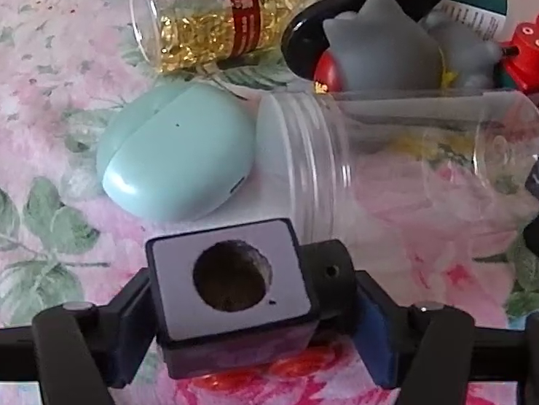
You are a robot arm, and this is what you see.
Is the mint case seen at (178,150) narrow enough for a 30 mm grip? No.
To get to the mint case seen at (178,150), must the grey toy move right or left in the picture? Left.
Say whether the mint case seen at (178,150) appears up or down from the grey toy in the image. Down.
